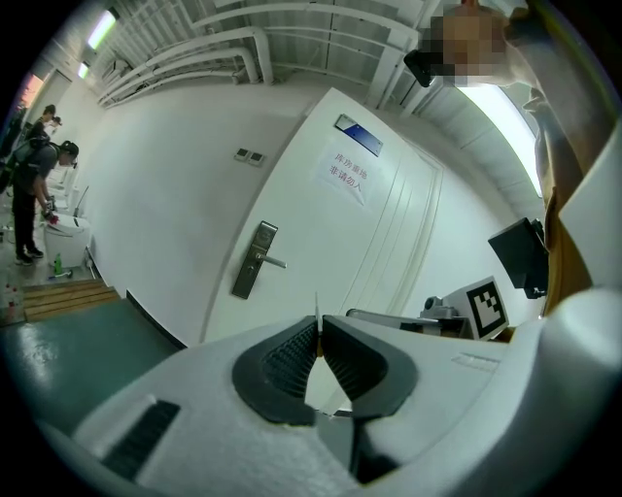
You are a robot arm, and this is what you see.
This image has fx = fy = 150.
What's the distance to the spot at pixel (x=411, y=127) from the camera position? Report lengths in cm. It's about 82.2 cm away.
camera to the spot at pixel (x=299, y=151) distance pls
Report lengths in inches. I'd estimate 23.2 in.
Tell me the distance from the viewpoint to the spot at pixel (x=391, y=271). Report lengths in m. The camera is 0.790 m from the spot at pixel (x=391, y=271).
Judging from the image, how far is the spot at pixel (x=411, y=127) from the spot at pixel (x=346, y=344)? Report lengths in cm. I get 145.8 cm.
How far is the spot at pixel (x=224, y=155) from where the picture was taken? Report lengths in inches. Somewhere near 31.4 in.
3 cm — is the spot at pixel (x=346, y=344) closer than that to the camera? No
